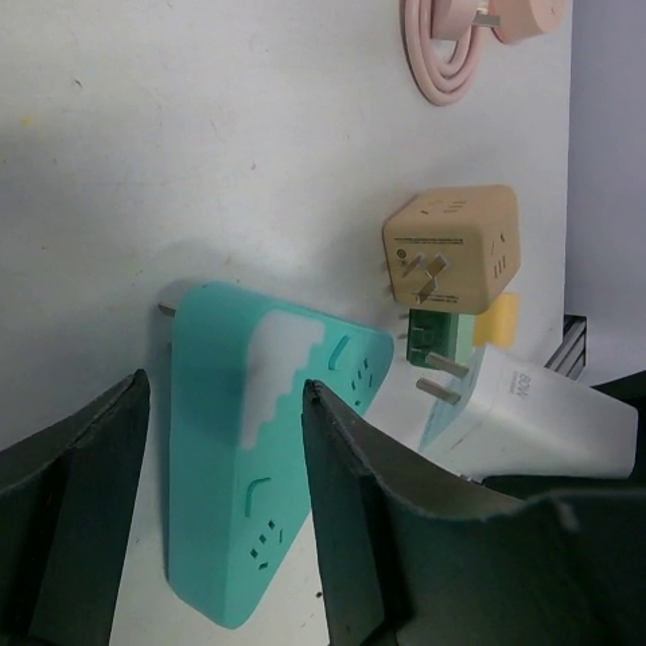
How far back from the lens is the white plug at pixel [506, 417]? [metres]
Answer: 0.178
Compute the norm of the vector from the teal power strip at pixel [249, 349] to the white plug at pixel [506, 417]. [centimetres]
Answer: 9.2
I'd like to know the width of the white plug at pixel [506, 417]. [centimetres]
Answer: 4.1
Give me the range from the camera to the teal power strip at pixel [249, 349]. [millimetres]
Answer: 164
